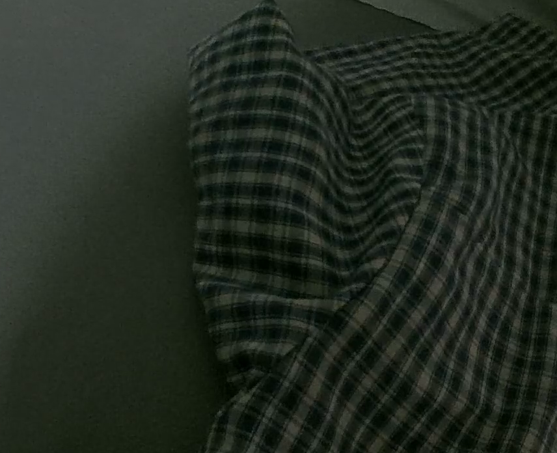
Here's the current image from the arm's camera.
Query: Pixel x=54, y=161 further away than pixel x=35, y=74? Answer yes or no.
Result: No
Query: Pixel x=234, y=248 further away than pixel x=168, y=49? Answer yes or no.
Result: No
Query: Pixel x=261, y=263 further away than pixel x=6, y=75? Answer yes or no.
Result: No
Query: Guess how far pixel x=66, y=152 is from the lens. No need to be exact.
Result: 20 centimetres
Query: Estimate, in the real 3D scene, the distance from pixel x=35, y=74 to pixel x=54, y=161. No need to be exact.
Result: 7 centimetres
